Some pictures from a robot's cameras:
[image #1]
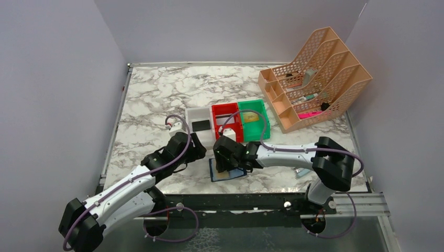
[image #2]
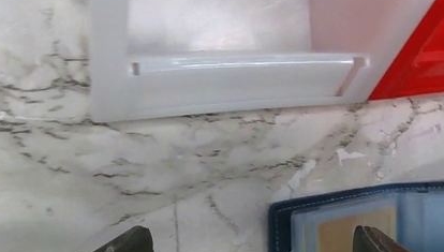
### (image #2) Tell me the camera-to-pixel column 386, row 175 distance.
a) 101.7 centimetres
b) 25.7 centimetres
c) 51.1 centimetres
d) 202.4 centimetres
b

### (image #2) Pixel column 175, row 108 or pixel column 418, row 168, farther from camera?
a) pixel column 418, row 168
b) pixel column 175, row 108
a

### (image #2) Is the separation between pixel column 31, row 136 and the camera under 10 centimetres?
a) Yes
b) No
b

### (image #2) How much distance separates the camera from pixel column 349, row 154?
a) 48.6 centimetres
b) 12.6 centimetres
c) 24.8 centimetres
c

